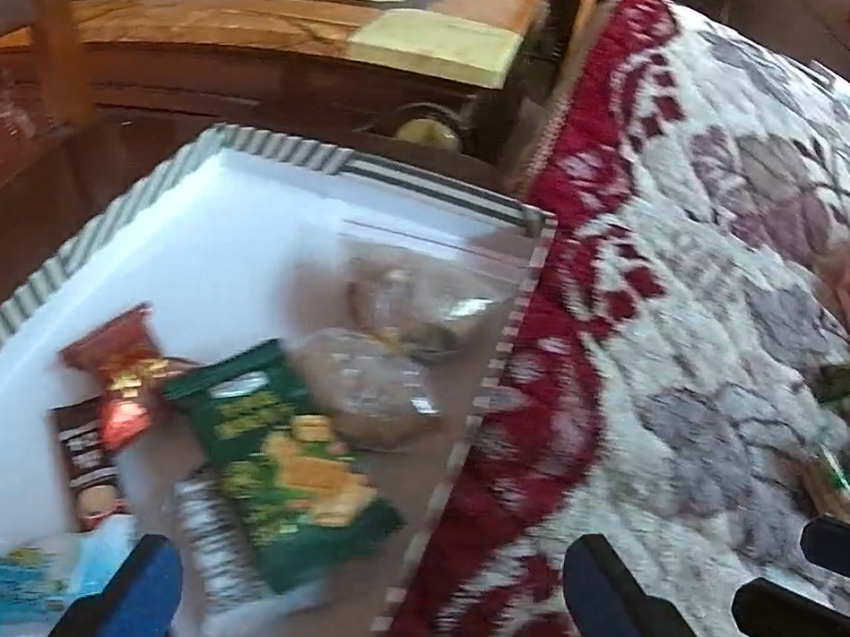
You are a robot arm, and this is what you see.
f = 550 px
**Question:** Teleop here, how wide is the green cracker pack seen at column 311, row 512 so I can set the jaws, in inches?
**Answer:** About 1.8 in

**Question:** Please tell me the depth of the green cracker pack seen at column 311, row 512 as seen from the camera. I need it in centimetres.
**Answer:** About 18.3 cm

